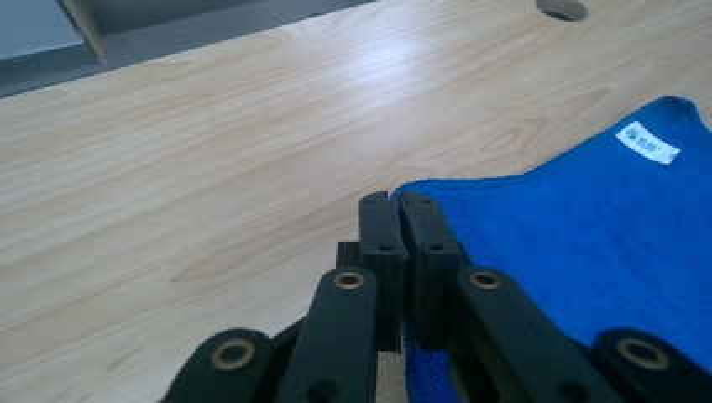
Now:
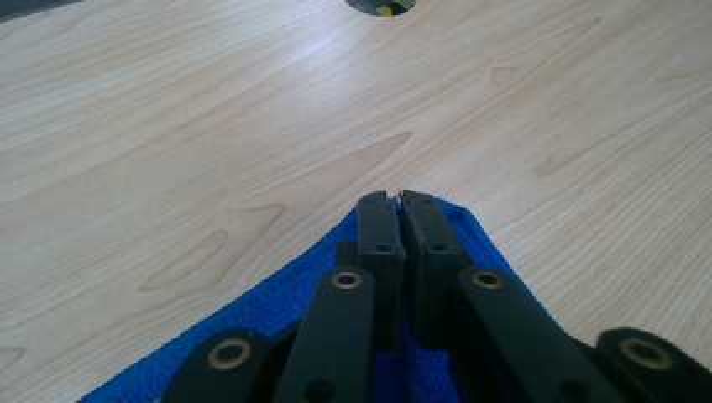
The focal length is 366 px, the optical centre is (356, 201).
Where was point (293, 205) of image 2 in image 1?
[550, 120]
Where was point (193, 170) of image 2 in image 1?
[484, 98]
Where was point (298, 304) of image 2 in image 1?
[577, 163]
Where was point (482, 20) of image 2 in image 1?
[639, 27]
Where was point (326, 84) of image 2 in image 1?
[546, 59]
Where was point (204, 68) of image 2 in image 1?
[466, 44]
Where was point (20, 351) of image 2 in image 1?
[432, 171]
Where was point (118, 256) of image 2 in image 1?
[461, 135]
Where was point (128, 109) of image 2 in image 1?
[431, 64]
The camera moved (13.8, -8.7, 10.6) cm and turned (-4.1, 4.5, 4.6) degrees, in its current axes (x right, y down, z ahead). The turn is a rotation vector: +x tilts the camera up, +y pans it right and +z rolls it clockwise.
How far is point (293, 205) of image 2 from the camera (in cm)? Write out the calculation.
Match in image 1: (550, 120)
Lens distortion: small
Without the rotation = (550, 120) rotated by (4.1, -4.5, -4.6) degrees = (510, 82)
Disparity in x = 510 - 293 = 217 px
Pixels from centre = 510 - 356 = 154 px
Depth = (focal length · move right - pixels from centre · move ahead) / disparity = (366 · 13.8 - 154 · 10.6) / 217 = (5050.8 - 1632.4) / 217 = 3418.4 / 217 = 15.8 cm
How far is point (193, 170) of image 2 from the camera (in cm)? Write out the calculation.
Match in image 1: (484, 98)
Lens distortion: small
Without the rotation = (484, 98) rotated by (4.1, -4.5, -4.6) degrees = (446, 63)
Disparity in x = 446 - 193 = 253 px
Pixels from centre = 446 - 356 = 90 px
Depth = (focal length · move right - pixels from centre · move ahead) / disparity = (366 · 13.8 - 90 · 10.6) / 253 = (5050.8 - 954) / 253 = 4096.8 / 253 = 16.2 cm
